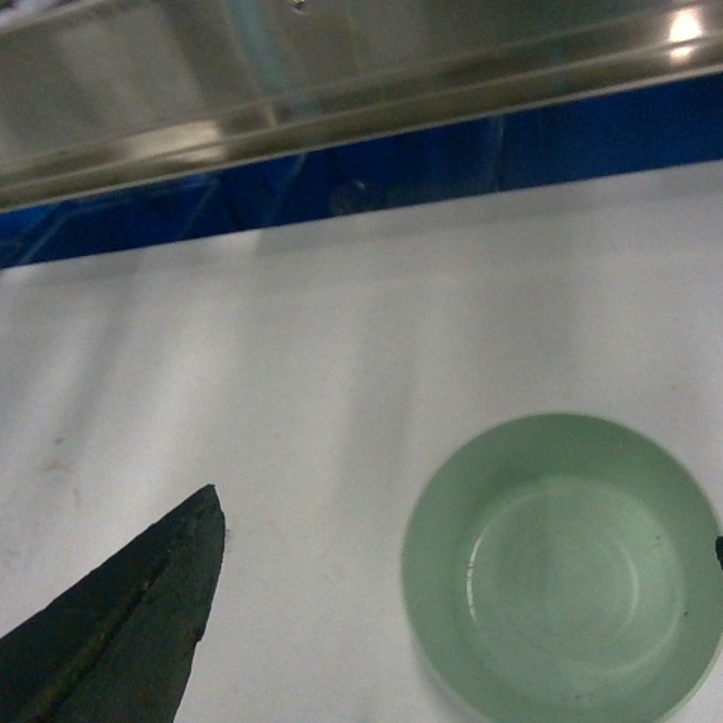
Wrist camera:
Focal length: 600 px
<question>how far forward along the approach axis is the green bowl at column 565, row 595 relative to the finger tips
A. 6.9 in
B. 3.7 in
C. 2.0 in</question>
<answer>B</answer>
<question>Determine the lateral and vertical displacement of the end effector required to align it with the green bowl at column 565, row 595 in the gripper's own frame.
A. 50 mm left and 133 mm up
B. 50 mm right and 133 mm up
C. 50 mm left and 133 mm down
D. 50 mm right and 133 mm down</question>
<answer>D</answer>
